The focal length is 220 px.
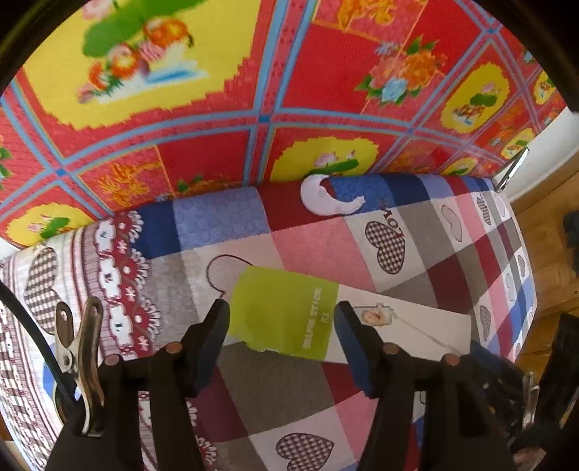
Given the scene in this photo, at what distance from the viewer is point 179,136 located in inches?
4.63

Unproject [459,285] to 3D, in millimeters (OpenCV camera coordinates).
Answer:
(225, 47, 210)

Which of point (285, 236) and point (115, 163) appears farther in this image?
point (285, 236)

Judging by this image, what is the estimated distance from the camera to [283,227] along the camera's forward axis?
18.7cm

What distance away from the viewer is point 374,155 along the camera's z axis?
0.665ft

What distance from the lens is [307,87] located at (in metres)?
0.108

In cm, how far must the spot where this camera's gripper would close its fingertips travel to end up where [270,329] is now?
1.6

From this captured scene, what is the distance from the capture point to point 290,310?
0.425ft

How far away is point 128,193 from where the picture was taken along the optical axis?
146 millimetres

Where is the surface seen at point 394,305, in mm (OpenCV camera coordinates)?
(82, 41, 142)

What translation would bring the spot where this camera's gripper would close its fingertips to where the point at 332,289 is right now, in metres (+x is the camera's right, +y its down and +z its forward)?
(0.033, -0.008, 0.007)

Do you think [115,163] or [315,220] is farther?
[315,220]

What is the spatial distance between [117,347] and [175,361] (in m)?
0.113

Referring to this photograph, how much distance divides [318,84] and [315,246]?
12.8 centimetres

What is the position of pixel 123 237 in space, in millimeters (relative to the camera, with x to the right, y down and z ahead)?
(-131, -9, 151)

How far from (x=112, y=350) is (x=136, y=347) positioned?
0.99 inches

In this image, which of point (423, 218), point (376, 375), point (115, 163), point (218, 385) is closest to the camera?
point (376, 375)

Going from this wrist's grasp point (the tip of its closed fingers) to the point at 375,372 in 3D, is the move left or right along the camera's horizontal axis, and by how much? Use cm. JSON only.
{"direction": "right", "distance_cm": 3.5}

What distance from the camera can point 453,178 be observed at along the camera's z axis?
0.925ft

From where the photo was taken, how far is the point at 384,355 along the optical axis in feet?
0.230

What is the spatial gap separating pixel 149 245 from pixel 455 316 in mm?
274

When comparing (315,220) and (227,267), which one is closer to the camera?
(227,267)

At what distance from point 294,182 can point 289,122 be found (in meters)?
0.073

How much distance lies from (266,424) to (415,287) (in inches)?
7.44

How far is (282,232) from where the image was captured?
7.31 inches

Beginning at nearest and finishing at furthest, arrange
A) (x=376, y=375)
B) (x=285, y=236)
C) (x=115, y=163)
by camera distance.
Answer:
(x=376, y=375)
(x=115, y=163)
(x=285, y=236)

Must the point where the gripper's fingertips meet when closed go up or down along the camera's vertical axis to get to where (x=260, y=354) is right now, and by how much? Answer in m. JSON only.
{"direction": "down", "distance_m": 0.044}
